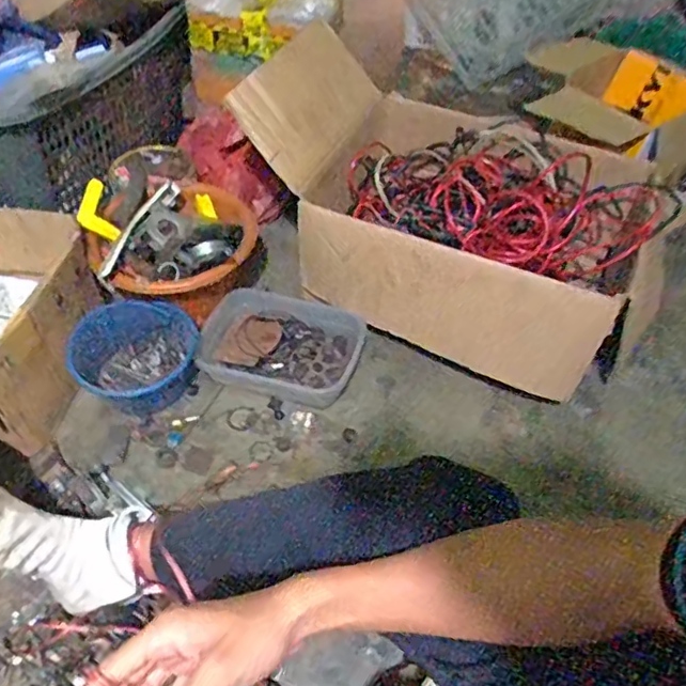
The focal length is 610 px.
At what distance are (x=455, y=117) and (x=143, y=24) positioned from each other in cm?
56.4

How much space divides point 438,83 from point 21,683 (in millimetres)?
1776

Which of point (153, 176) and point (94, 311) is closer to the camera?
point (94, 311)

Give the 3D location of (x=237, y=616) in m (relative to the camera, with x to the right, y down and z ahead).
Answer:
(-0.067, 0.173, 0.382)

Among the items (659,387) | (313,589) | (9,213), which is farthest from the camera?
(659,387)

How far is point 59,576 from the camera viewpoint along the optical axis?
0.682m

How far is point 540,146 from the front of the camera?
1.047 meters

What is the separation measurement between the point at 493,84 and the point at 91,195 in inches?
45.35

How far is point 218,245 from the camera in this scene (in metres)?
0.910

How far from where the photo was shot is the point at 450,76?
1790 mm

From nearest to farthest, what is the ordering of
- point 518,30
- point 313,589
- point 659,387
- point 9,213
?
1. point 313,589
2. point 9,213
3. point 659,387
4. point 518,30

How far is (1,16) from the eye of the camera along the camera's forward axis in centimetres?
100.2

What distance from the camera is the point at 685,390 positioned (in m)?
0.972

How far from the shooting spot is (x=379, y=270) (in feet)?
3.088

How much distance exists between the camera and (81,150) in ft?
3.183

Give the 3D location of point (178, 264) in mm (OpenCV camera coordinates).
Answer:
(-248, -119, 915)

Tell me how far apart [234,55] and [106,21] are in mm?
220

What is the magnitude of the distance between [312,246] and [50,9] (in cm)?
61.6

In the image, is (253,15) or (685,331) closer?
(685,331)

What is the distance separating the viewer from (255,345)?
0.978 meters

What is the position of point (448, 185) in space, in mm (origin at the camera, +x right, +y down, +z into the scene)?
(162, -244, 959)

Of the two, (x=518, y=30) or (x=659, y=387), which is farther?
(x=518, y=30)

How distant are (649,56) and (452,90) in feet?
2.524
